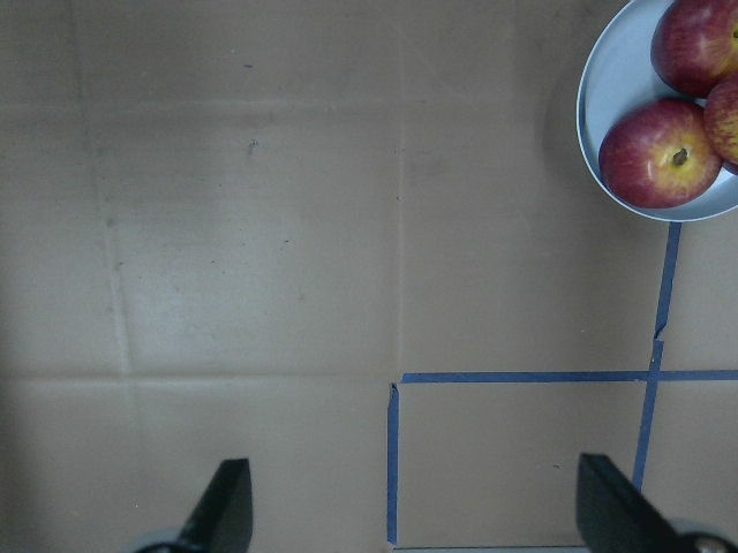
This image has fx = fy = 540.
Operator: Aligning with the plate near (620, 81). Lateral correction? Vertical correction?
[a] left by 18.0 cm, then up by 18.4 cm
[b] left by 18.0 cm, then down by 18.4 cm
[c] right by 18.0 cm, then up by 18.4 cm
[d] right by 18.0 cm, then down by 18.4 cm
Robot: c
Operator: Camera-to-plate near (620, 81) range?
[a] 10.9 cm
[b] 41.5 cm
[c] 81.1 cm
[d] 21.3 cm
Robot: b
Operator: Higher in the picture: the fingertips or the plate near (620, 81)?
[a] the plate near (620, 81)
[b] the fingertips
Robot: a
